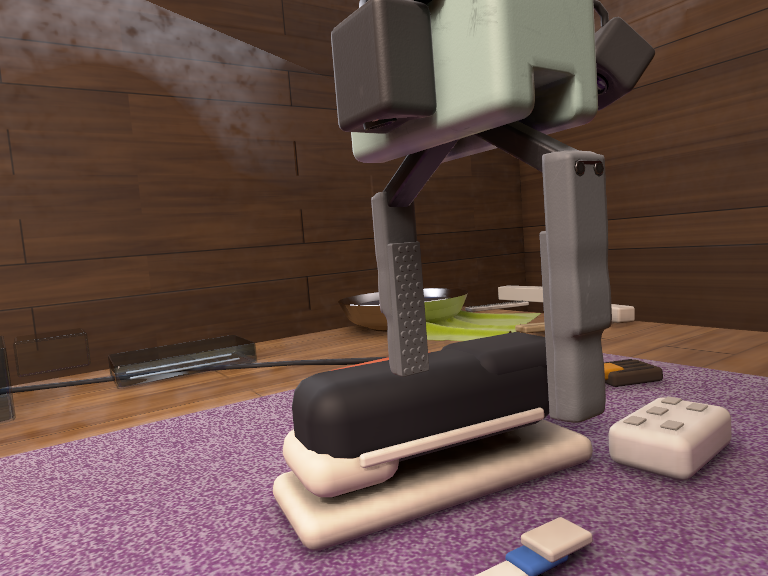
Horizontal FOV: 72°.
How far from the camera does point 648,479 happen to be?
1.695 feet

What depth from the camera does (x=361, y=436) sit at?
451 millimetres

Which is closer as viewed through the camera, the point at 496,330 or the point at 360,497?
the point at 360,497

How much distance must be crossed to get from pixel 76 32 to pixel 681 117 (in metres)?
2.115

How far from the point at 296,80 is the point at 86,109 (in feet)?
2.424

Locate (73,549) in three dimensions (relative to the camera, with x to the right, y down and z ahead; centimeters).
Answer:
(-27.5, 23.1, 47.2)

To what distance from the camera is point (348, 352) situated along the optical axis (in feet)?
4.273

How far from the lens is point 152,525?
19.82 inches

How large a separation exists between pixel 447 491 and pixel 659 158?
2.060 metres

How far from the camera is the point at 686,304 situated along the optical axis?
2.096 metres

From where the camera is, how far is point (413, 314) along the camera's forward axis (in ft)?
0.792

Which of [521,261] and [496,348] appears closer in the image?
[496,348]

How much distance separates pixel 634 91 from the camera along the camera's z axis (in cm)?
217.3

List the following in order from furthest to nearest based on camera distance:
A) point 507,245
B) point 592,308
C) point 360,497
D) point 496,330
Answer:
1. point 507,245
2. point 496,330
3. point 360,497
4. point 592,308

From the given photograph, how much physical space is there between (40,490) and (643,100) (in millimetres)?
2324

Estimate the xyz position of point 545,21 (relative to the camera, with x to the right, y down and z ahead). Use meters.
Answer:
(0.049, -0.080, 0.161)

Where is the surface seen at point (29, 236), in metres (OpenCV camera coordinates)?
(-1.049, -0.152, 1.578)

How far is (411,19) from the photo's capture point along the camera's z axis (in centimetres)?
16.8

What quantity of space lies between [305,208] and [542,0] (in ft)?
6.402

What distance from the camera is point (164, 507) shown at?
538 millimetres

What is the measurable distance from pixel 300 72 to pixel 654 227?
1.536m

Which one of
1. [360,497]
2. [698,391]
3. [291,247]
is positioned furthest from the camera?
[291,247]

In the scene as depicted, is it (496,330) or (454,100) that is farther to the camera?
(496,330)
